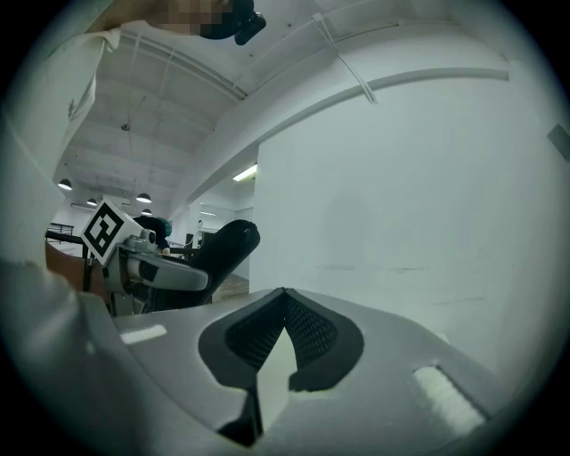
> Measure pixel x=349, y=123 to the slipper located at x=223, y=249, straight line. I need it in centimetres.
The distance from pixel x=349, y=123 to the slipper located at x=223, y=249 is 87.4cm.
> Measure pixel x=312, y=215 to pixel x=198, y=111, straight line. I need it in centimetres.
The distance from pixel x=312, y=215 to pixel x=198, y=111 is 287.9cm.
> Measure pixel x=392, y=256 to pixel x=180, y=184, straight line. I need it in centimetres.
The distance from pixel x=392, y=256 to pixel x=180, y=184 is 543.5cm.
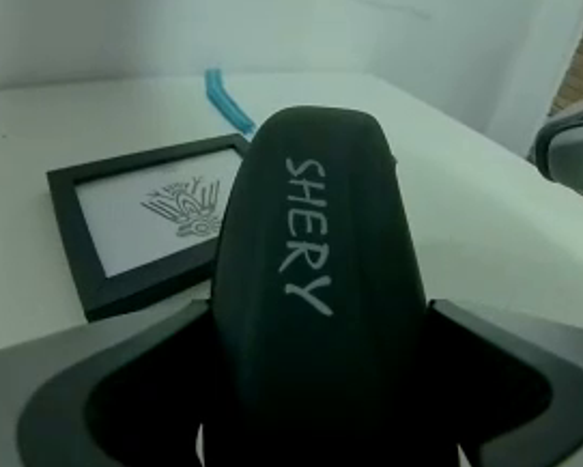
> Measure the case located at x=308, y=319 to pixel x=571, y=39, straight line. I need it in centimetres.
The distance from the case located at x=308, y=319 to pixel x=571, y=39 is 162.8cm.
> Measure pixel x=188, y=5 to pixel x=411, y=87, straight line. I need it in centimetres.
The distance from pixel x=188, y=5 to pixel x=411, y=87 is 55.8cm.
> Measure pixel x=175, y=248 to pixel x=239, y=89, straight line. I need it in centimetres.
The distance from pixel x=175, y=248 to pixel x=239, y=89 is 26.1cm.
